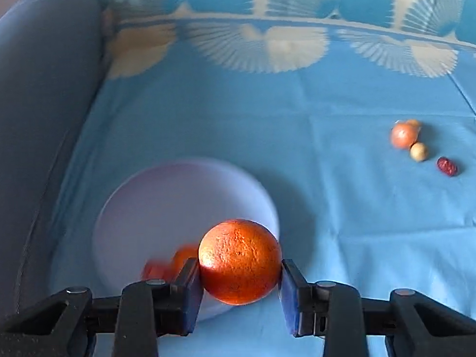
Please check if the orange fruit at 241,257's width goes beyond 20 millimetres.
Yes.

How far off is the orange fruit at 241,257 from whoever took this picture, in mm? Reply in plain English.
Roughly 138 millimetres from the viewpoint.

